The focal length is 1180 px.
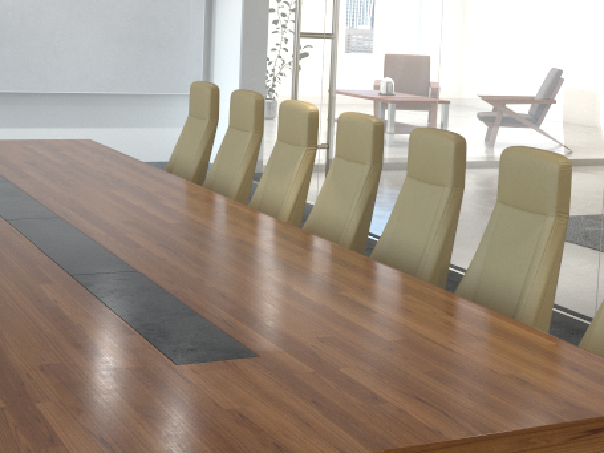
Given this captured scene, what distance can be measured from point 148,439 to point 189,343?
83 centimetres

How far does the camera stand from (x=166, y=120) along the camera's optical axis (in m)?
13.3

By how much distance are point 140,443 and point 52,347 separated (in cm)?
85

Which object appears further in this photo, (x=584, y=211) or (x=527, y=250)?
(x=584, y=211)

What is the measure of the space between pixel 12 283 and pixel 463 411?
6.42 feet

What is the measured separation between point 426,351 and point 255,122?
411 cm

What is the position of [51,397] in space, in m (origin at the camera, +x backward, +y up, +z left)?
(-3.18, -0.44, 0.65)

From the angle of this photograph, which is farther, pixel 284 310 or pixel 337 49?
pixel 337 49

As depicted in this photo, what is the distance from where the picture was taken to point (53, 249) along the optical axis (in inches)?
198

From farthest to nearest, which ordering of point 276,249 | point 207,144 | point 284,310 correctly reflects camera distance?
point 207,144, point 276,249, point 284,310

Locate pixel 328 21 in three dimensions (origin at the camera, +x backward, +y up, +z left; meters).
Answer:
(-10.50, 1.84, -0.24)

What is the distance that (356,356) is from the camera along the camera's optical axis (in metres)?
3.64

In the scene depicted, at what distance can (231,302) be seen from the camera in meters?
4.25

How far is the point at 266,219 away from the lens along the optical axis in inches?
233

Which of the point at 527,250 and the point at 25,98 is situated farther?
the point at 25,98

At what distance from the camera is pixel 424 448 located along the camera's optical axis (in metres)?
2.93

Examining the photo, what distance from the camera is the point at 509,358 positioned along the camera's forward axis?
3678 millimetres

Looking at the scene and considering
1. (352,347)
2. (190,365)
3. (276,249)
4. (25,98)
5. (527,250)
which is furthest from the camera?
(25,98)

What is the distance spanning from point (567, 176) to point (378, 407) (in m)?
1.95

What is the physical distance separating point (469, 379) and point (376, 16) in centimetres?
662

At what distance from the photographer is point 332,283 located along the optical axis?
460 cm

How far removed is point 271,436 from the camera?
116 inches

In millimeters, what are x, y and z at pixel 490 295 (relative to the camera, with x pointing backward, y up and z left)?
(-5032, -295, -806)
